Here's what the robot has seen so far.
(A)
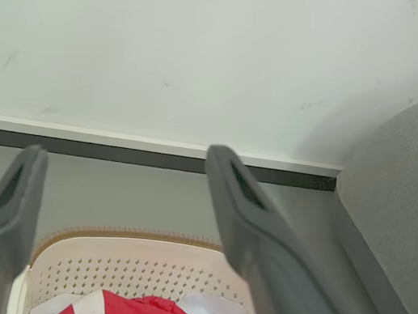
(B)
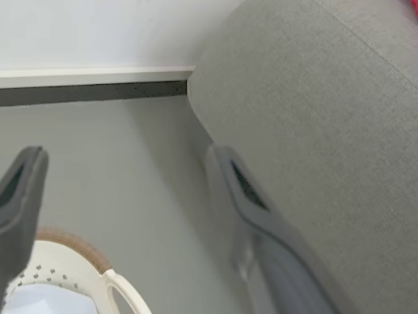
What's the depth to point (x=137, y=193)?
59.4 cm
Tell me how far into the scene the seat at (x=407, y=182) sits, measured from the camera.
40.5 cm
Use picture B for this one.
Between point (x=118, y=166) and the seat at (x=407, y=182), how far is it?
37.6 cm
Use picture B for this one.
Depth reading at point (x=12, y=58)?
52.1 cm
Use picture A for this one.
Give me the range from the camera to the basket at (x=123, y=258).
50.9 cm
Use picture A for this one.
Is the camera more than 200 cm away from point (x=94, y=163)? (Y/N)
N
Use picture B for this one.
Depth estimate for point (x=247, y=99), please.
51.9 cm
